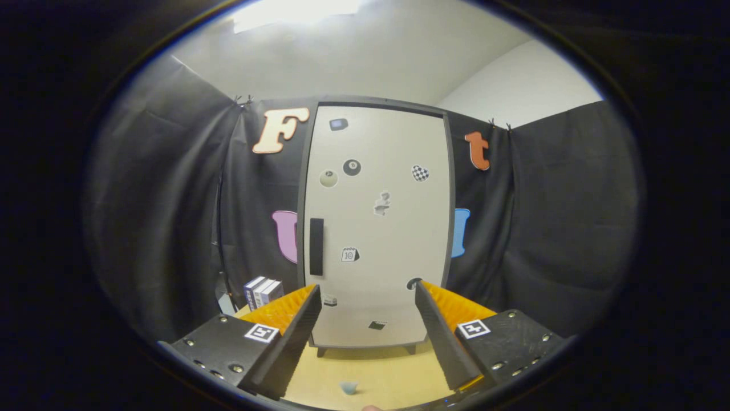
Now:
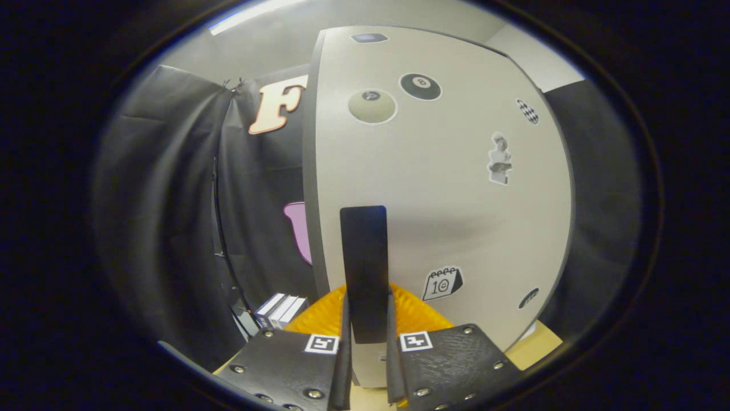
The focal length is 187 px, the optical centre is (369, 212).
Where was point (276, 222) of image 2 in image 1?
[265, 223]
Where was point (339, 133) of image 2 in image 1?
[313, 191]
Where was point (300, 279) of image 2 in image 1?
[277, 270]
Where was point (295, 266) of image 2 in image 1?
[274, 259]
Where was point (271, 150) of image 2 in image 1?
[267, 167]
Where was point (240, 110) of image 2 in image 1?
[246, 127]
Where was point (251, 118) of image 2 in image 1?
[255, 138]
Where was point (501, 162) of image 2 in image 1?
[382, 205]
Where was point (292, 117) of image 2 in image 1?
[287, 145]
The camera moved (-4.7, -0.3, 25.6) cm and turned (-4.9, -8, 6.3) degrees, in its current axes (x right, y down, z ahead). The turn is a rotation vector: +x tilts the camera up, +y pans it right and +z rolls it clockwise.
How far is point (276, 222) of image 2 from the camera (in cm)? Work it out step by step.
In image 1: (265, 223)
Lens distortion: too large to triangulate
Depth by eye ≈ 61.8 cm
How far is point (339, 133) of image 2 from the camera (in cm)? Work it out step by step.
In image 1: (313, 191)
Lens distortion: too large to triangulate
Depth by eye ≈ 13.9 cm
